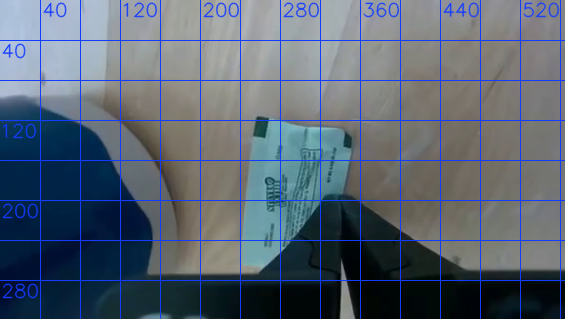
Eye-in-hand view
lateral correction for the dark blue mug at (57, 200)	7.5 cm to the left
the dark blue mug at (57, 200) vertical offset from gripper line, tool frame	1.6 cm up
